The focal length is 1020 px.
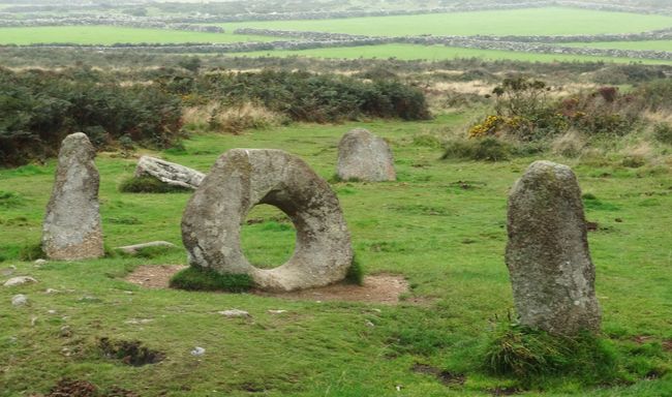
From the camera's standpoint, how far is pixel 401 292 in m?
15.8

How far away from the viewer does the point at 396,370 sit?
38.9 ft

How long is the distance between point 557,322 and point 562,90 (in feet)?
154

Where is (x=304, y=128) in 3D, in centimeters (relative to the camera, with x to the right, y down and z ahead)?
(-138, -306, 4478)

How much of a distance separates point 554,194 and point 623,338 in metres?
2.44

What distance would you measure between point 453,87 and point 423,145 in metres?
30.1

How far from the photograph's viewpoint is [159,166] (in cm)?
2722

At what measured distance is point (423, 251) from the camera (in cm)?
1928

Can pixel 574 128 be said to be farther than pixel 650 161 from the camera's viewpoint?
Yes

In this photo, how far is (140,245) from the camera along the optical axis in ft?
61.2

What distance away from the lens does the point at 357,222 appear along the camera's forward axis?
22.3 m

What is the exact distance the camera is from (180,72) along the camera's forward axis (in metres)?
61.7

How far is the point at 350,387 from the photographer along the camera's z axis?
11.1 metres

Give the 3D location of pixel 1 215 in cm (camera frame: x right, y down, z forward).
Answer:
(-735, 37, 2244)

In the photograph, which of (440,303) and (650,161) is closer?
(440,303)

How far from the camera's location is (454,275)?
16.8 metres

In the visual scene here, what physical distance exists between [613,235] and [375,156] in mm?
9661

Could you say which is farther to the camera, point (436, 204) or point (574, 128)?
point (574, 128)

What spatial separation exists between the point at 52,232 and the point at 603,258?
9.78m

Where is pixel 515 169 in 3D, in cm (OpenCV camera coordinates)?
(547, -90, 3117)

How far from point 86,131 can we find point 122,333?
23.0 metres

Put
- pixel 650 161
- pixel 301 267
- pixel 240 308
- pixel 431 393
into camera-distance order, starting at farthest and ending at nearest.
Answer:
pixel 650 161 > pixel 301 267 > pixel 240 308 > pixel 431 393

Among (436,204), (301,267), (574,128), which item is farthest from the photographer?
(574,128)
